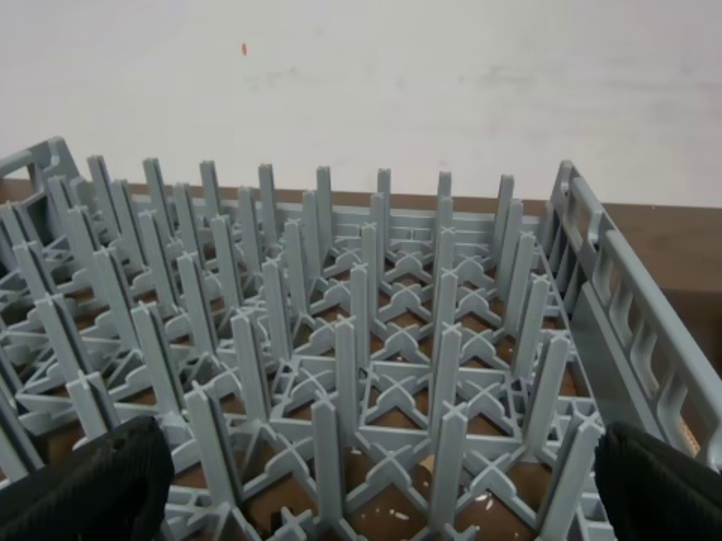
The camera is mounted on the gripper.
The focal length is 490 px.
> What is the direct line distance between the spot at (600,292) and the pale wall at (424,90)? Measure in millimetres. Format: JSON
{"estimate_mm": 336}
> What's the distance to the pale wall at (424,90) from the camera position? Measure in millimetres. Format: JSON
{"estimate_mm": 552}
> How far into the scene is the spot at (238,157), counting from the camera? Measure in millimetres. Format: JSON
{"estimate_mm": 617}
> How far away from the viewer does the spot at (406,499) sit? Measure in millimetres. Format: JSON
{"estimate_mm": 257}
